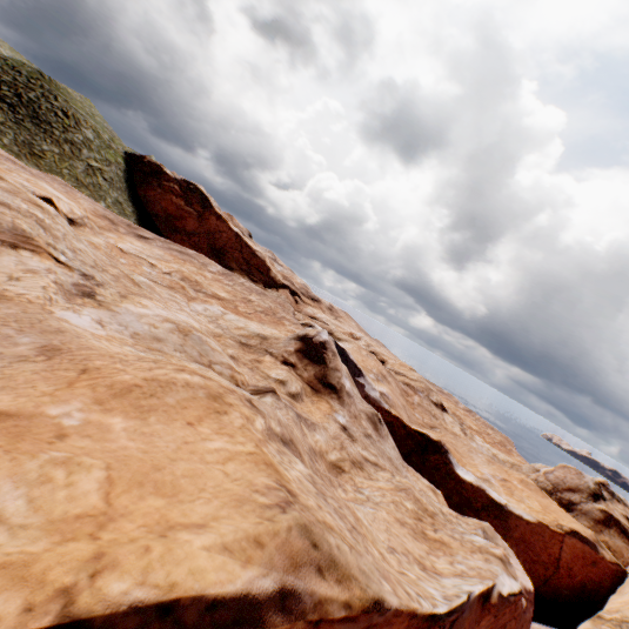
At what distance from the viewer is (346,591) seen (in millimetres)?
6035

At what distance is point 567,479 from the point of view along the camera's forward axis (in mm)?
42904

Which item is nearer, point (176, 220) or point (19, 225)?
point (19, 225)

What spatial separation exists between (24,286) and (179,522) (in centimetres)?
983

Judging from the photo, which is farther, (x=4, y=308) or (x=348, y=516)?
(x=4, y=308)

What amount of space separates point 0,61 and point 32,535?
5419cm

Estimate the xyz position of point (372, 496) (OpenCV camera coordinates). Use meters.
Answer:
(2.20, 6.82, 14.28)

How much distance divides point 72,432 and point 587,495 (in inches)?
2014

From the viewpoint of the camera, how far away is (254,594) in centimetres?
512

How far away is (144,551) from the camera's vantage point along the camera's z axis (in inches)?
196

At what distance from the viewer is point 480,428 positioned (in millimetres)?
58500

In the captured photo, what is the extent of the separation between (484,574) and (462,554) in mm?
910

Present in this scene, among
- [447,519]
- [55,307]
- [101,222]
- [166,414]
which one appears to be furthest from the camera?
[101,222]

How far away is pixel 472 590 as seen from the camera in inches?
390

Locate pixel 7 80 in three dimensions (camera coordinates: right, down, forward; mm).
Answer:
(-30536, -23421, 38607)

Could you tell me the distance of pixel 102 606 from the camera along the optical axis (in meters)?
4.22

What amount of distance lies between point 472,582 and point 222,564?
9064 millimetres

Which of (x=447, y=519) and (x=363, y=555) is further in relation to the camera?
(x=447, y=519)

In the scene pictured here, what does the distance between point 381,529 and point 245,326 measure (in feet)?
53.0

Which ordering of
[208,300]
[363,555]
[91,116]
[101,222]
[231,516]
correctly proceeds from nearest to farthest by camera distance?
1. [231,516]
2. [363,555]
3. [208,300]
4. [101,222]
5. [91,116]

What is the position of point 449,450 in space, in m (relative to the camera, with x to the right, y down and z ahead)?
(10.02, 10.03, 27.57)

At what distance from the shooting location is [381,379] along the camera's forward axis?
32670 millimetres

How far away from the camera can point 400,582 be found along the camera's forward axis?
24.0ft
